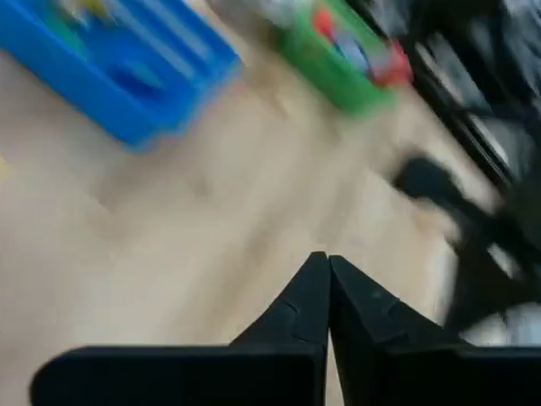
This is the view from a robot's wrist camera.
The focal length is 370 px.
how about point 171,310, is it farther than 10 cm from the camera
Write 1 for yes and 0 for no.
=> 1
For this image, determine the depth of point 364,244.
=> Approximately 40.1 cm
distance from camera to point 234,308?
=> Approximately 28.3 cm
whether point 442,266 is farther from the viewer than point 168,237
Write 1 for yes and 0 for no.
=> 1
How much farther away does point 319,192 sit than point 446,335?
=> Approximately 33.6 cm
Report the point-to-point distance between point 234,308 and point 364,244.
=> Approximately 18.0 cm
